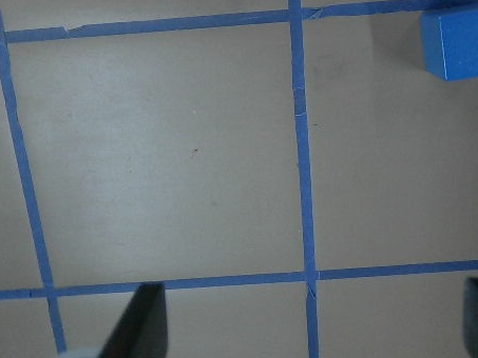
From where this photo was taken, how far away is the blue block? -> Close to 35.2 centimetres.
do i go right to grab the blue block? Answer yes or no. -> yes
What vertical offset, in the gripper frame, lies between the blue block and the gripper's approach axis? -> Jog 8.6 centimetres up.
